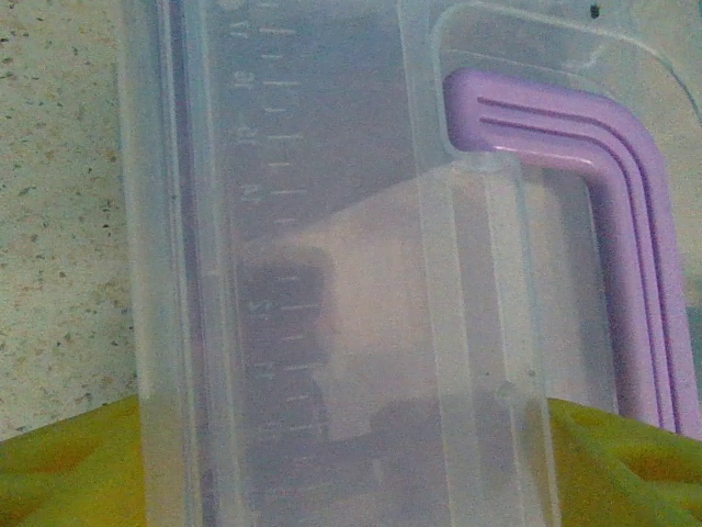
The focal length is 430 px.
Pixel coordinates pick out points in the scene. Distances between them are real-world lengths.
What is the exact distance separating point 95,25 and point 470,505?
0.222m

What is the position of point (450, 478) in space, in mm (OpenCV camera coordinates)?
(20, 44, 86)

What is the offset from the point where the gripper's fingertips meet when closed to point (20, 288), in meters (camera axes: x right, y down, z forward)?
(-0.127, -0.025, 0.067)

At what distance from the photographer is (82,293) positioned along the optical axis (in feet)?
0.552

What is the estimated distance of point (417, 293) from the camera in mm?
91

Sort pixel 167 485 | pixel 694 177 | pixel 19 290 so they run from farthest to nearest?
1. pixel 694 177
2. pixel 19 290
3. pixel 167 485

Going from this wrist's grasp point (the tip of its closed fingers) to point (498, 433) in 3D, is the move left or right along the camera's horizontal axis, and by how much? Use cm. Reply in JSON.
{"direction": "right", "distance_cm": 2.9}

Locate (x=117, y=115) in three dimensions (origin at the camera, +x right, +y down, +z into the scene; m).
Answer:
(-0.099, -0.063, 0.180)

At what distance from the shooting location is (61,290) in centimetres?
16.5

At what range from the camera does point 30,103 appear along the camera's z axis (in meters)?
0.168

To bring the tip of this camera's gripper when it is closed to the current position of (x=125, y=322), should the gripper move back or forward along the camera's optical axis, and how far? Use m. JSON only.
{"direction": "forward", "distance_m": 0.080}

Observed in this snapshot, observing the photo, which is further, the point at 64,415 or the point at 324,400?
the point at 64,415

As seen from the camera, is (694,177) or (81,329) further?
(694,177)

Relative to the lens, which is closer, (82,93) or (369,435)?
(369,435)

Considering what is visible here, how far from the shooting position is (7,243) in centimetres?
16.0

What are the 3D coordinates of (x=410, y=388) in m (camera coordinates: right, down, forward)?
(0.012, 0.026, 0.088)

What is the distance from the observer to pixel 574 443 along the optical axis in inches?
3.00

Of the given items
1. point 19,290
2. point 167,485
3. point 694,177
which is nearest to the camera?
point 167,485

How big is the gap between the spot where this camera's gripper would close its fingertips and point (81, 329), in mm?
131

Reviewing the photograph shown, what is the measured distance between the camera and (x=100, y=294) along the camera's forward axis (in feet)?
0.560

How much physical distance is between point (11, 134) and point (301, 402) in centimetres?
16.6

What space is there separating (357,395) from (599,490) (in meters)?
0.044

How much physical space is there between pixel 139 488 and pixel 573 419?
80 mm

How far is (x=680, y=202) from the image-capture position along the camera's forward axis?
0.340m

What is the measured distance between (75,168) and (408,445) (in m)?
0.168

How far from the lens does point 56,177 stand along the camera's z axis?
16.9cm
